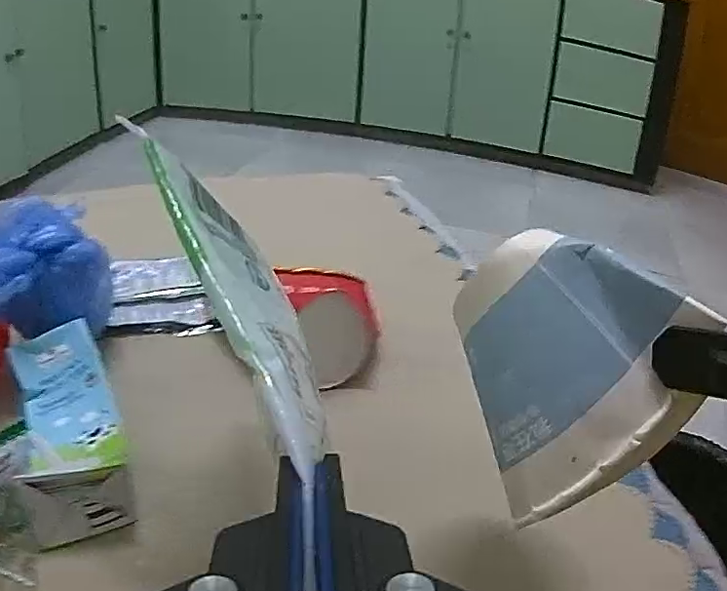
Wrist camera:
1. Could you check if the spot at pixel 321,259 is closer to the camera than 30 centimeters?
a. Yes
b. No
b
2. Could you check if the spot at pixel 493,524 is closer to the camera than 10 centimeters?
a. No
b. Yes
a
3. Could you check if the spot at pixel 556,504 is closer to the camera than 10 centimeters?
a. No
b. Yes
a
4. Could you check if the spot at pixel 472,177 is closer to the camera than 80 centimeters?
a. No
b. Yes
a
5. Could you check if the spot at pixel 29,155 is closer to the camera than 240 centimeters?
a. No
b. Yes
b
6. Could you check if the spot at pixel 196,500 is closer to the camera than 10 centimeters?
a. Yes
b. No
b
